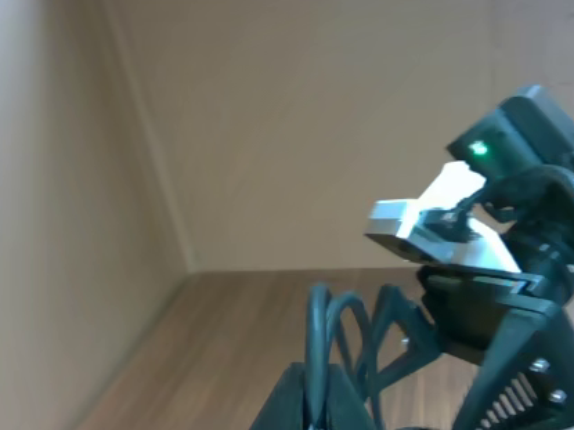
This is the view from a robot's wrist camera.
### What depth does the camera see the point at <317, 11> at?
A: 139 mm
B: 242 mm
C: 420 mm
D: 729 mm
D: 729 mm

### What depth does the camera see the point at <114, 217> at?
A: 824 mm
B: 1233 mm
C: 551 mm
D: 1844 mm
A: 824 mm

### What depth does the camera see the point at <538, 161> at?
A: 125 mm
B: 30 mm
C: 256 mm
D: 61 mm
C: 256 mm

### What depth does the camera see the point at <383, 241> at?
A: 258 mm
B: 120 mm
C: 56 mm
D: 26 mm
A: 258 mm

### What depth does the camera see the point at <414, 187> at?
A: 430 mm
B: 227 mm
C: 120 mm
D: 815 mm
D: 815 mm

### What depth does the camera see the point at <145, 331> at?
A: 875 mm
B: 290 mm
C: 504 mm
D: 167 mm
A: 875 mm

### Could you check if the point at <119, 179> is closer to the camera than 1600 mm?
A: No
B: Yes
B: Yes

